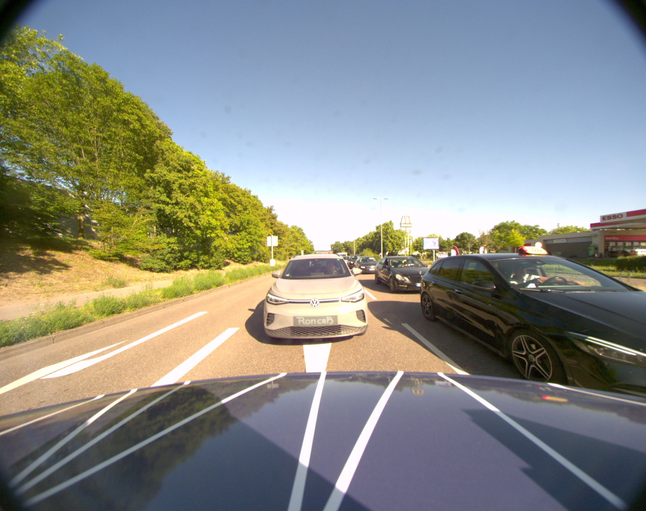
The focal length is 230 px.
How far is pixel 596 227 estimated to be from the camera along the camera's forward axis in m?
34.6

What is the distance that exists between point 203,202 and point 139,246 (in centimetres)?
481

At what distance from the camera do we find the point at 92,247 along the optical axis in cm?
1442

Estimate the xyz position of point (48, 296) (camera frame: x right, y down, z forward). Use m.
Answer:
(-10.00, 1.37, 8.23)

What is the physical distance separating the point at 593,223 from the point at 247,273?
50.9 m

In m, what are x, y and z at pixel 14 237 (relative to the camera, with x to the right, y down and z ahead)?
(-15.01, -1.00, 11.00)

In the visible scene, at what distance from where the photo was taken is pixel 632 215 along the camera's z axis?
25.6 meters

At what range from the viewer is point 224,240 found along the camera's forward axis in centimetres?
2123

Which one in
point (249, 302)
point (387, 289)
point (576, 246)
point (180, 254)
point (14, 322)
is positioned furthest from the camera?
point (576, 246)

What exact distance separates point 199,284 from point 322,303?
8464 millimetres

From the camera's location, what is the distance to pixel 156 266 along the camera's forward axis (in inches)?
570

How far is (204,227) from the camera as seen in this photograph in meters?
17.3

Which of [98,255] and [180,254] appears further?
[180,254]

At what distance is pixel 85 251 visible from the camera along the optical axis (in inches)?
528

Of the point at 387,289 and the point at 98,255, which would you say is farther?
the point at 98,255

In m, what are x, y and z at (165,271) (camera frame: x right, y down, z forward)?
(-10.57, 0.91, 15.12)

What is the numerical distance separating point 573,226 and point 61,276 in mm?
103203

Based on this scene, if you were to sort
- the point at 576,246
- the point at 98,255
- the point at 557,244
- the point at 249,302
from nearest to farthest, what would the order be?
1. the point at 249,302
2. the point at 98,255
3. the point at 576,246
4. the point at 557,244

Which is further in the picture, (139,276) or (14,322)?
(139,276)

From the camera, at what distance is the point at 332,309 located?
3.65 meters

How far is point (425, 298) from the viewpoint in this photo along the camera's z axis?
5.41 metres

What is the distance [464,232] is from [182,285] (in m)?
71.0

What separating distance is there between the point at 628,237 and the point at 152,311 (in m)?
58.8
